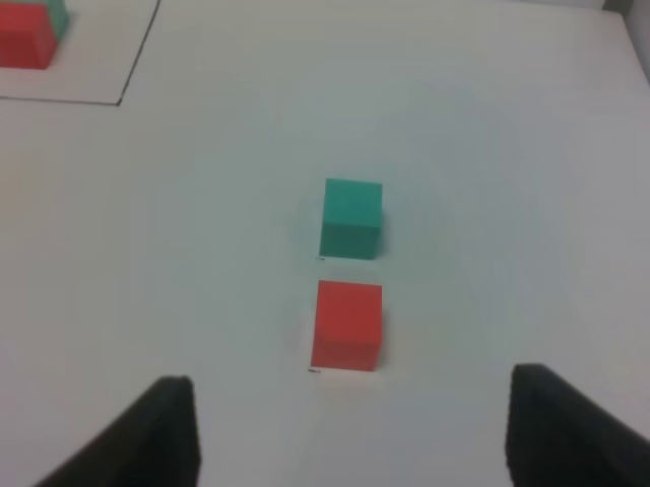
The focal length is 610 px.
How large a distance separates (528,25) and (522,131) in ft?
0.581

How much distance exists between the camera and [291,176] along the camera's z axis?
0.492 metres

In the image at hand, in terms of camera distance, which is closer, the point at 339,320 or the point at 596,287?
the point at 339,320

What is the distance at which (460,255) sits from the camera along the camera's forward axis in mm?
455

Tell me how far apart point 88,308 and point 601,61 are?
1.773ft

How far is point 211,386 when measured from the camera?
37.5cm

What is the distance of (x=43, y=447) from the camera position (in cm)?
9.0

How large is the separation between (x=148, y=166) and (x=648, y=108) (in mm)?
461

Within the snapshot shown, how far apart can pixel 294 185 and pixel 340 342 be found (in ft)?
0.550

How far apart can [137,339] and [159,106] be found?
0.756 ft

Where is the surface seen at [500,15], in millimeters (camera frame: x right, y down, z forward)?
(191, -250, 666)

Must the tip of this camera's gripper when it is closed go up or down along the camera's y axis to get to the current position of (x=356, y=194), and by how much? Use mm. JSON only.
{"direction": "up", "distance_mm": 68}

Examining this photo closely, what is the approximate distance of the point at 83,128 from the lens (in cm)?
50.7

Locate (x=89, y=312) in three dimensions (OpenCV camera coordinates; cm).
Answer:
(-15.1, 4.3, 40.0)

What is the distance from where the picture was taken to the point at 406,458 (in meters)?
0.358

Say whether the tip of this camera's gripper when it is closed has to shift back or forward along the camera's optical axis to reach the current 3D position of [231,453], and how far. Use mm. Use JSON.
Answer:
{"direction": "forward", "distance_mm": 231}

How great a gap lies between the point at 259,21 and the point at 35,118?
0.241 metres

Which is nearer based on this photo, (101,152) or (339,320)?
(339,320)

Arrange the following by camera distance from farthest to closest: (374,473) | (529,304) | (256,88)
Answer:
(256,88) > (529,304) > (374,473)

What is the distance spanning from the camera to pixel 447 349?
40.4cm

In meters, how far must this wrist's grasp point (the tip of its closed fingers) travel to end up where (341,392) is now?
0.267

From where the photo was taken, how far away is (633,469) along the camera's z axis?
0.314 feet

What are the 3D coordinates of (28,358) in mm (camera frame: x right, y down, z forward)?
(-179, 68, 377)

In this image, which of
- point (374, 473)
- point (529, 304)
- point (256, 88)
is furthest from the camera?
point (256, 88)

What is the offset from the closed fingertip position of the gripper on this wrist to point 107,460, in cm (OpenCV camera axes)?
(-3.9, 0.3, -2.1)

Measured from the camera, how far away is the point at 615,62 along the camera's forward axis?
627 mm

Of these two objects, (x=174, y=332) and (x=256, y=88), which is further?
(x=256, y=88)
